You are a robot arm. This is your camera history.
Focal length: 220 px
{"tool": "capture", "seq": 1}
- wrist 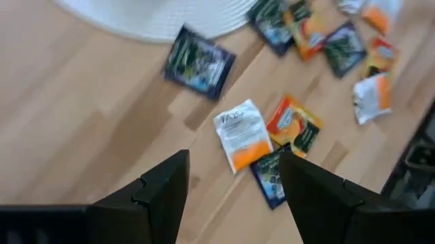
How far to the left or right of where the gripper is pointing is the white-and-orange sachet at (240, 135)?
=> 1.6 centimeters right, more or less.
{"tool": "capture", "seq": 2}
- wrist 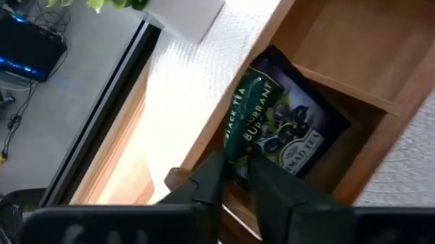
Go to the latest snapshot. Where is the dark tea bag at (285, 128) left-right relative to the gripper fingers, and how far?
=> My estimate is 1.9 centimeters right.
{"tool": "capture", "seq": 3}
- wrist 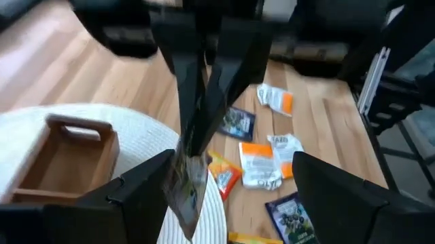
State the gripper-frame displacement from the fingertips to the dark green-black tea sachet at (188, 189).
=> Approximately 2.7 centimeters left, 1.9 centimeters down and 0.4 centimeters forward.
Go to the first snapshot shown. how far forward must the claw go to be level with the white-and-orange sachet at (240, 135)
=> About 16.4 centimeters along the axis.
